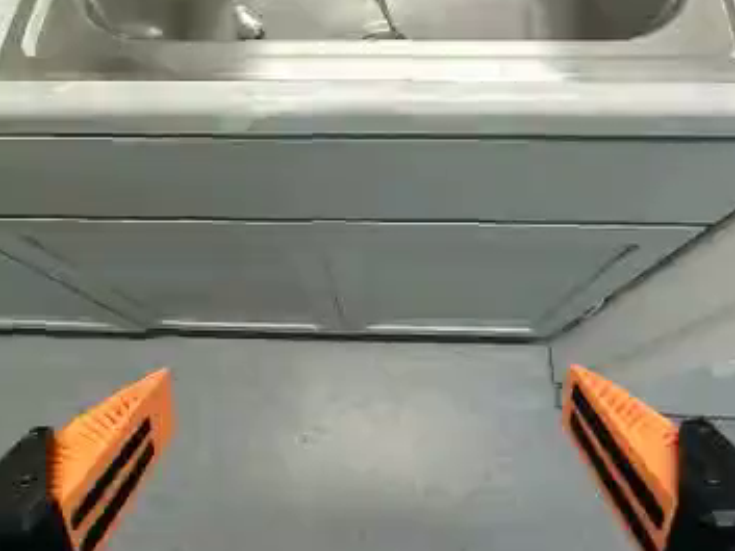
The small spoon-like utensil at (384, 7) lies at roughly 0.68 metres from the camera.
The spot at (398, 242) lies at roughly 0.61 metres from the camera.
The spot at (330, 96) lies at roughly 0.38 metres from the camera.
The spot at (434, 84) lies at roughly 0.38 metres from the camera.
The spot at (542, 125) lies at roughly 0.39 metres from the camera.
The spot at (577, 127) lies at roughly 0.39 metres from the camera.
